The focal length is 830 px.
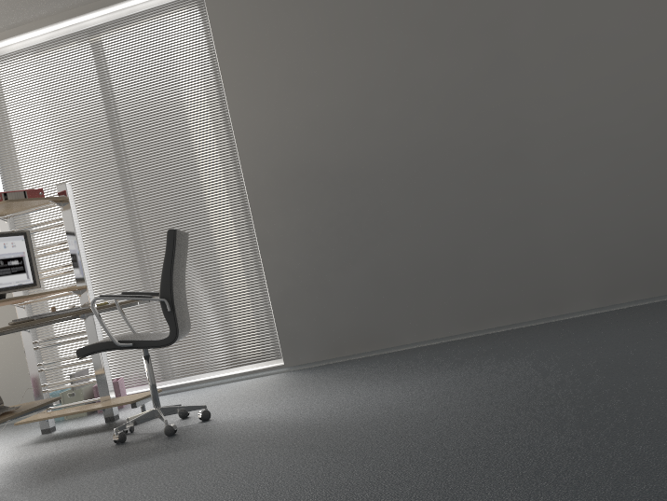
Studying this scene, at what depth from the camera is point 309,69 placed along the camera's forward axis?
19.1ft

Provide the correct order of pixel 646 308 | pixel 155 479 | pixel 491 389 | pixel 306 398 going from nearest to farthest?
1. pixel 155 479
2. pixel 491 389
3. pixel 306 398
4. pixel 646 308

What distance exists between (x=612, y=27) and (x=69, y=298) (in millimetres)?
4339

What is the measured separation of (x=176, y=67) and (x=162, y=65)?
0.11m

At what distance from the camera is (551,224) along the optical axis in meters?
5.52

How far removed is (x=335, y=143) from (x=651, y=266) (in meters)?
2.22

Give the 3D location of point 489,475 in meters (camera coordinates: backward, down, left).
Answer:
(-2.43, 0.65, -0.45)

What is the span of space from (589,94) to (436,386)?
248 centimetres

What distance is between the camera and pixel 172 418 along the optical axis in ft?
15.9

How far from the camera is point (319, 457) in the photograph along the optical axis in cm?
309

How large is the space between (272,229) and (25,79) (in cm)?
234

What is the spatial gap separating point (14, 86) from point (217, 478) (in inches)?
173

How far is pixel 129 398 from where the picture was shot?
16.7 ft

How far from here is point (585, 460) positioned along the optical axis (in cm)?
239

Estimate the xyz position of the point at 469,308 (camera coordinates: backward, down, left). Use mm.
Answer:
(-5647, 389, -918)

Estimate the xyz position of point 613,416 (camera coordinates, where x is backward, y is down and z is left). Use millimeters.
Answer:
(-2801, 548, -924)

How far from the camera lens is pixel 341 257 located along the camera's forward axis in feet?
19.1

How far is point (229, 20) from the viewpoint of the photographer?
5.91m

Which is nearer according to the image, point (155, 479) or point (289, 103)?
point (155, 479)

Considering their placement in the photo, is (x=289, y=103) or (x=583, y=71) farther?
(x=289, y=103)

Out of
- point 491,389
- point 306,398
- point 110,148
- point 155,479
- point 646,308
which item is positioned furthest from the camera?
point 110,148

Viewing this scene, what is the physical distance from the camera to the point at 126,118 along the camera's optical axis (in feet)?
20.2

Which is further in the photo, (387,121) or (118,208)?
(118,208)
